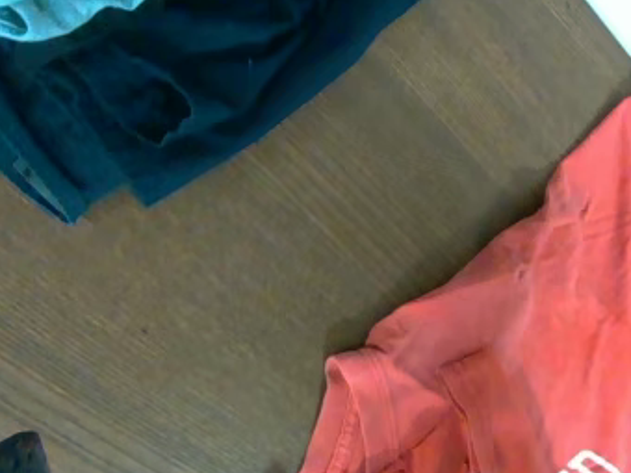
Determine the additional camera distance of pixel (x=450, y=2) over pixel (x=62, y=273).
Pixel (x=450, y=2) is farther by 7.9 cm.

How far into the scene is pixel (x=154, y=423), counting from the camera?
Pixel (x=154, y=423) sits about 30.2 cm away.

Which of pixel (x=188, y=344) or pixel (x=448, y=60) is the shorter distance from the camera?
Pixel (x=188, y=344) is nearer the lens.

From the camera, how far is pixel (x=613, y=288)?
Looks like 40.1 cm.

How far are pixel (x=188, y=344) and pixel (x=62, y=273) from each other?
Looks like 6.9 cm.

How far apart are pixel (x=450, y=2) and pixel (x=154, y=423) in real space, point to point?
Around 29.6 cm, point to point.

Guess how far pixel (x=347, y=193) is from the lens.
Its depth is about 34.2 cm.

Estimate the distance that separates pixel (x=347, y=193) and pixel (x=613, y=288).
Close to 20.4 cm.

